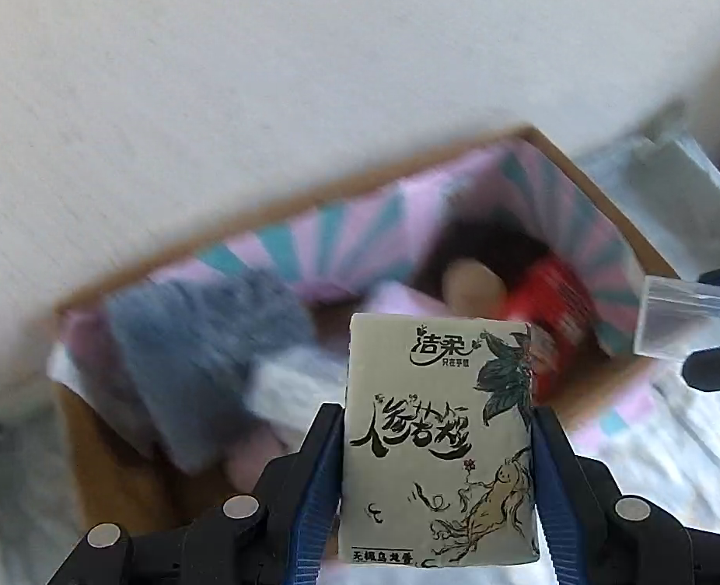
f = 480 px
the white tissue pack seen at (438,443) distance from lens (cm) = 10.7
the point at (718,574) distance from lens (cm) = 5.2
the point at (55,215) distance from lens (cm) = 21.1
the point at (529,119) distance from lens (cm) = 30.4
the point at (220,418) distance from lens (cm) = 23.1
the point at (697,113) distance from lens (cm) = 37.7
